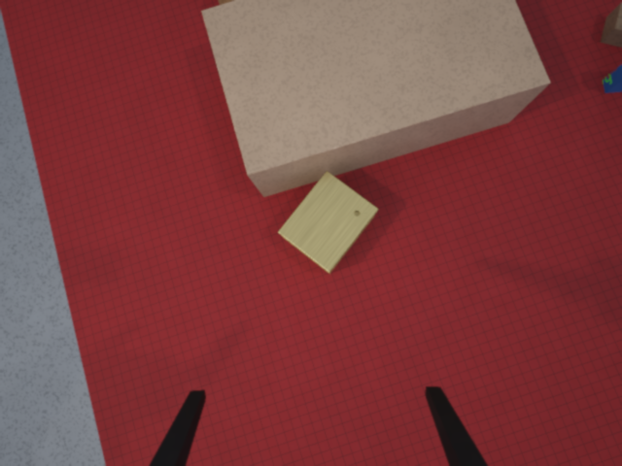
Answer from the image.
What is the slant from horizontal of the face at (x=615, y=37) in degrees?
90

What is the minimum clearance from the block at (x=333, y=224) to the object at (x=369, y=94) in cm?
0.5

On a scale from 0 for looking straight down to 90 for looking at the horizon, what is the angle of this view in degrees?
9

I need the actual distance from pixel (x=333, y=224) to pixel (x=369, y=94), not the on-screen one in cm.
11.4

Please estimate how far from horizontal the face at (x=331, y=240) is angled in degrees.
0

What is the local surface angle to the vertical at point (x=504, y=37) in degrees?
90

